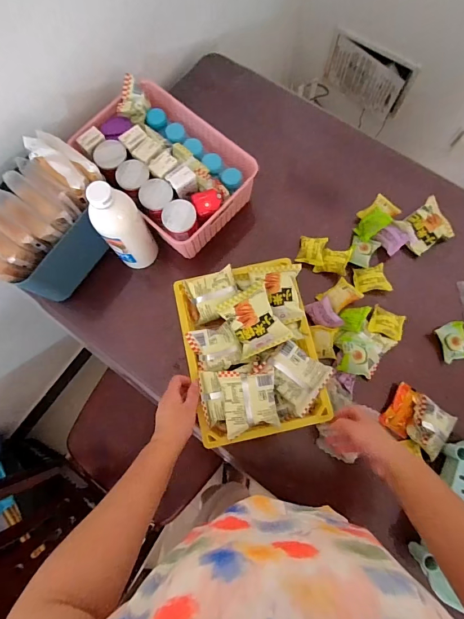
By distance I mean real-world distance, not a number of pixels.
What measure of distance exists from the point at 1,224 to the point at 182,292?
32.5 centimetres

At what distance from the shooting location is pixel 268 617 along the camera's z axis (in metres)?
0.255

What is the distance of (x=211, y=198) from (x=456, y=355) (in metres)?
0.561

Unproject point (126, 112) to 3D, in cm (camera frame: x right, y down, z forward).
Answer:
(-21.6, -40.2, 72.0)

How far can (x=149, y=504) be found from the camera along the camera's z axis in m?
0.473

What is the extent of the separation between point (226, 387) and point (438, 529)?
0.330 m

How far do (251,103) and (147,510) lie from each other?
90.6cm

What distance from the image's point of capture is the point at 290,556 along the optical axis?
0.317m

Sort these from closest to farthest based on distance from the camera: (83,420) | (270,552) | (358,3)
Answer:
(270,552), (83,420), (358,3)

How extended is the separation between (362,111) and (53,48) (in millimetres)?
1117

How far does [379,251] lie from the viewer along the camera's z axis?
29.59 inches

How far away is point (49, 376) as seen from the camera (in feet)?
4.319

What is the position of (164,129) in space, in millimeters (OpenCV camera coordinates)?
(-144, -384, 754)

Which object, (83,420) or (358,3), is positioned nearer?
(83,420)

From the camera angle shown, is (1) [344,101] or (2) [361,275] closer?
(2) [361,275]

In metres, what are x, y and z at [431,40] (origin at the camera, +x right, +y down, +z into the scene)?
(0.634, -0.852, 1.119)

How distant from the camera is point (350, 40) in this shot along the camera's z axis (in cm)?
120.7

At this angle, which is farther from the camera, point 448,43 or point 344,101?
point 344,101

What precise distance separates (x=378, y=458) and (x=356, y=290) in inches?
12.94

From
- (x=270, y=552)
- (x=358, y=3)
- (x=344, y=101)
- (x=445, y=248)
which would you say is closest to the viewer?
(x=270, y=552)

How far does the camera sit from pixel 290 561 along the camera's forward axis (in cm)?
30.9

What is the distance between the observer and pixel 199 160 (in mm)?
728

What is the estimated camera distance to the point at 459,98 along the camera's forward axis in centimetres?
117.8
